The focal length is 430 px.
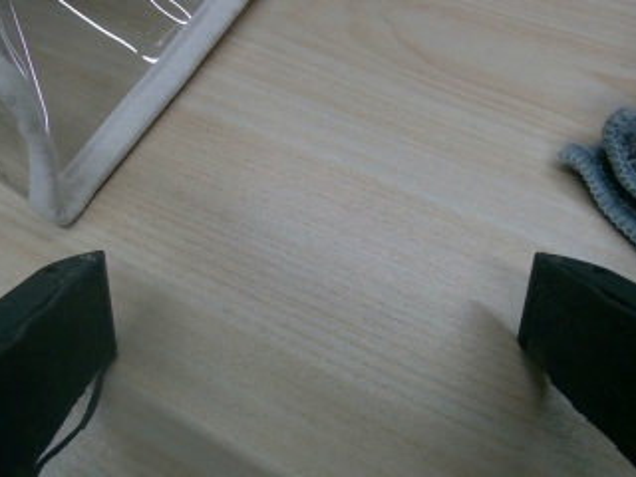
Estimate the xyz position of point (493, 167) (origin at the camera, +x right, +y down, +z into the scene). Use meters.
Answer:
(0.048, -0.020, 0.125)

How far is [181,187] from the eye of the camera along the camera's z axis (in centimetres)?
11.5

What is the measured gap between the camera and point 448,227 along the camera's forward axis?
11.5 cm

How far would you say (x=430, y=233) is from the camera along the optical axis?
114mm

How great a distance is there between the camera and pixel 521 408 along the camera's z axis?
3.78 inches

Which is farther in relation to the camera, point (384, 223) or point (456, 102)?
point (456, 102)

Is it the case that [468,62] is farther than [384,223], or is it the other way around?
[468,62]

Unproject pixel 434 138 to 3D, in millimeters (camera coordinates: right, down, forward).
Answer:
(33, -29, 128)

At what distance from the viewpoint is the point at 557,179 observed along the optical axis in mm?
124

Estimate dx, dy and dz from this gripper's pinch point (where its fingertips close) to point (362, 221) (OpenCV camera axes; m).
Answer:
(0.013, -0.011, 0.001)

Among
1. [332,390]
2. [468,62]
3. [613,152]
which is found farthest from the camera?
[468,62]

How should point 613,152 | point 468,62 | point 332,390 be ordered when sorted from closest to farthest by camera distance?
point 332,390 → point 613,152 → point 468,62

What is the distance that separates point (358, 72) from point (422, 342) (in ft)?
0.282

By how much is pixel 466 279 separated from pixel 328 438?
50mm

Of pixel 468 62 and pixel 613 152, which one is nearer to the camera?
pixel 613 152

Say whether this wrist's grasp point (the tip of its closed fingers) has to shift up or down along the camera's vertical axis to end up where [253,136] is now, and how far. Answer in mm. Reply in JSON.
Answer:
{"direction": "up", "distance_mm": 36}

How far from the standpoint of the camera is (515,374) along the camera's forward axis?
9.9cm

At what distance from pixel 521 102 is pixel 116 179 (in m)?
0.122

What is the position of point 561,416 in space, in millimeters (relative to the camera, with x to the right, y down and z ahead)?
(51, 38, 96)

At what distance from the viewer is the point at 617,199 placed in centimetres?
11.8

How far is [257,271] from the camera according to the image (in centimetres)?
10.6

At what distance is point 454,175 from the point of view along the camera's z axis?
0.403 ft

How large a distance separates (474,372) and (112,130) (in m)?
0.115

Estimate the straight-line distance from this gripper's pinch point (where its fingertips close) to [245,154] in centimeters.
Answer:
3.7

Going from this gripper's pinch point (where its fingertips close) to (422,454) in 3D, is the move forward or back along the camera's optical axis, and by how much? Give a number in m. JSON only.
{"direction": "back", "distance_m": 0.022}

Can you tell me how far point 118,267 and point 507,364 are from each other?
0.308 ft

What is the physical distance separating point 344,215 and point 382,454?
5.6 centimetres
